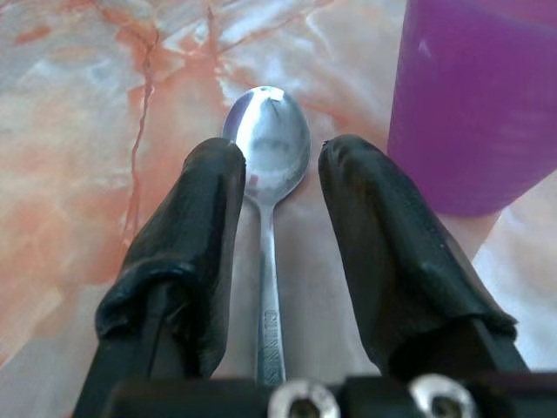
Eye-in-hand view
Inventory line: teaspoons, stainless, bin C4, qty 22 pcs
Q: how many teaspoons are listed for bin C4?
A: 22 pcs
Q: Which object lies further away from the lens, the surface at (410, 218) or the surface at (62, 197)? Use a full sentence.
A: From the camera's viewpoint, the farther of the surface at (410, 218) and the surface at (62, 197) is the surface at (62, 197).
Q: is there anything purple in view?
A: Yes, there's a purple cup at the upper right.
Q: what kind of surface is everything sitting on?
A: A shiny surface with a marbled orange and white pattern.
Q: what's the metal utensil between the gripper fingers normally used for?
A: It's a spoon, normally used for eating or stirring food.
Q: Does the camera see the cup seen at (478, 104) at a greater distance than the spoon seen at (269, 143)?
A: no
